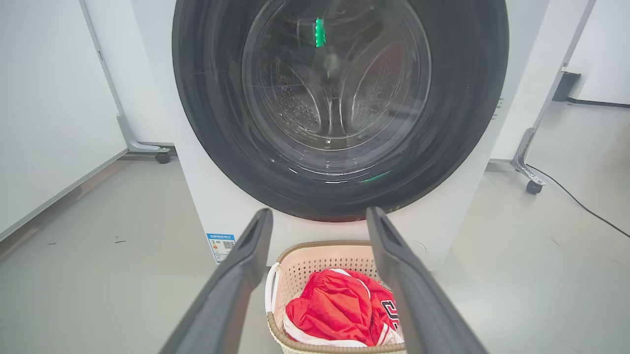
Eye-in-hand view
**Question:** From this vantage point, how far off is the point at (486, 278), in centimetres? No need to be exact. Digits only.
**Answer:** 60

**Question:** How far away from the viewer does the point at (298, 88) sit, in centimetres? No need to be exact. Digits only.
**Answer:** 41

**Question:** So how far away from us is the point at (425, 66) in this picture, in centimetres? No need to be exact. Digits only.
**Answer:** 35

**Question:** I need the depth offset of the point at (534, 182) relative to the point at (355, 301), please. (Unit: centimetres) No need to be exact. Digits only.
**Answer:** 45

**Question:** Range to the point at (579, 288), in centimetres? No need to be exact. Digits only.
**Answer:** 56

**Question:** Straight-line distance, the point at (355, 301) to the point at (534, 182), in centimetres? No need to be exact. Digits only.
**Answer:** 90

